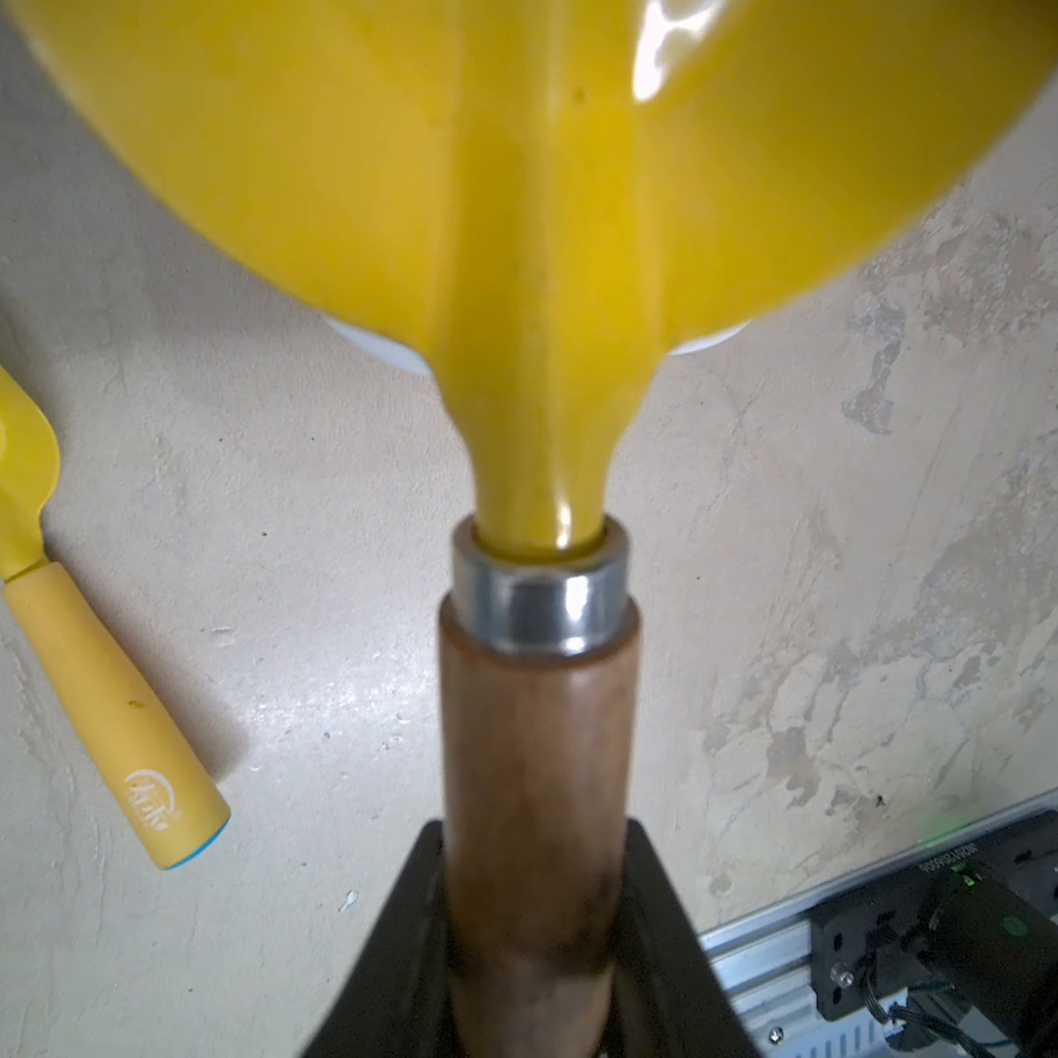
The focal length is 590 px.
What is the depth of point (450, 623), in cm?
6.4
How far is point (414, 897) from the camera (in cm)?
7.0
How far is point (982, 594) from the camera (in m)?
0.335
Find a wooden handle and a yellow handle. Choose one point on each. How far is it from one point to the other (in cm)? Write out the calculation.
Wooden handle: pixel (536, 718), depth ≈ 5.9 cm
Yellow handle: pixel (142, 755), depth ≈ 18.9 cm
Offset across the image ≈ 13.6 cm
Depth offset = 18.9 − 5.9 = 13.0 cm
Distance = √(offset across the image² + depth offset²) = √(13.6² + 13.0²) = 18.8 cm
